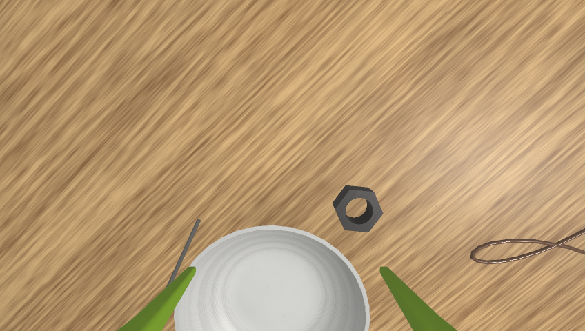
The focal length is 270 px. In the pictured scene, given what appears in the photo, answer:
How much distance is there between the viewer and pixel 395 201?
0.22 m

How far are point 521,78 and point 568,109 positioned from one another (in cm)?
4.6

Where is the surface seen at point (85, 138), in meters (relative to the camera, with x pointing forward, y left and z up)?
(0.215, 0.166, 0.022)

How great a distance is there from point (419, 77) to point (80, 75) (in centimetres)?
26.4

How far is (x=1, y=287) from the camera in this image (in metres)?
0.23

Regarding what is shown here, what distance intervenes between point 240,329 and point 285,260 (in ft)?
0.24

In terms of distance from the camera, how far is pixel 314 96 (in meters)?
0.21

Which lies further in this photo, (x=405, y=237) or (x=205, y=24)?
(x=405, y=237)

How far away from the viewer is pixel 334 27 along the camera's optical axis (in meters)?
0.20

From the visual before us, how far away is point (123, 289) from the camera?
9.10 inches

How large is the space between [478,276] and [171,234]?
26.3 cm

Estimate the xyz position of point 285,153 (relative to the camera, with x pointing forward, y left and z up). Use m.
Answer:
(0.216, 0.005, 0.010)

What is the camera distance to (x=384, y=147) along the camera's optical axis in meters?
0.21

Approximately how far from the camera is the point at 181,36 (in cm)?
20.5

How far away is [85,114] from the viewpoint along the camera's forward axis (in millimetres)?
213
